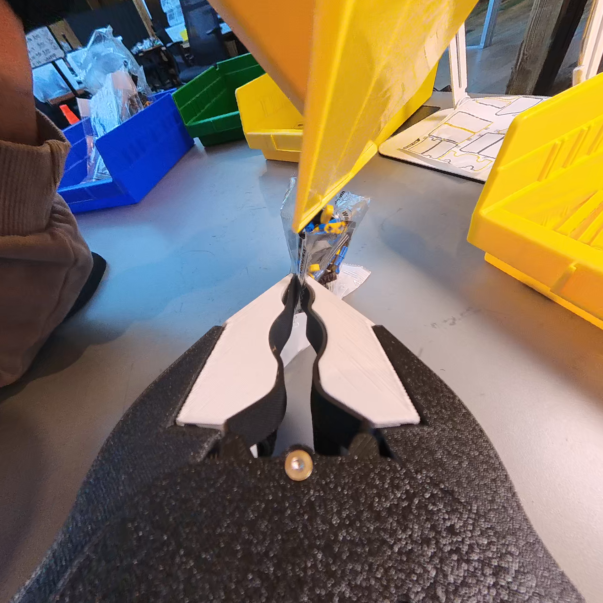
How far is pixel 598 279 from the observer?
0.130 m

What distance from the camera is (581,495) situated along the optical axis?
0.116 meters

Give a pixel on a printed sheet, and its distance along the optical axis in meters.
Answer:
(457, 137), 0.322 meters

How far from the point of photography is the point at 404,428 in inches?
2.47

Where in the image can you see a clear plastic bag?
(321,235)

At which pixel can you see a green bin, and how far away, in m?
(212, 104), 0.623 m

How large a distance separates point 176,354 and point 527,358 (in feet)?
0.852

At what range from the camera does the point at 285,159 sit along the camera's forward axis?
41.7 cm

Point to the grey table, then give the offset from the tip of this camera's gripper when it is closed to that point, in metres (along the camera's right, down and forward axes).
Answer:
(202, 228), offset (-0.138, -0.087, 0.199)

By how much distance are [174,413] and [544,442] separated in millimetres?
177

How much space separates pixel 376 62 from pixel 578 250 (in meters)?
0.155

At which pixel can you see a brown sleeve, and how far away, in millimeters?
(29, 248), 166 millimeters

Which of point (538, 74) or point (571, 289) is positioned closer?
point (571, 289)

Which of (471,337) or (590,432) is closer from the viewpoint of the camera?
(590,432)

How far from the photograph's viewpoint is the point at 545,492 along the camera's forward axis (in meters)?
0.120

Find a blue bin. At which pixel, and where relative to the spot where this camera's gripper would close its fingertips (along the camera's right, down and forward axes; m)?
(137, 153), offset (-0.291, -0.248, 0.296)

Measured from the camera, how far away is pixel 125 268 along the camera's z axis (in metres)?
0.331

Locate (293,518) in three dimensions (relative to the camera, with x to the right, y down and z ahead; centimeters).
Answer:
(-0.1, 3.8, 4.4)

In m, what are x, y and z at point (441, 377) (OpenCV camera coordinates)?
(0.090, 0.049, 0.162)

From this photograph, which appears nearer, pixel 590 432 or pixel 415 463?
pixel 415 463

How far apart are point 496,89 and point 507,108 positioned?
2638 millimetres

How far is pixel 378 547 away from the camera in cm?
4.1

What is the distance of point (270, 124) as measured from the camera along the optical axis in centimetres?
44.2
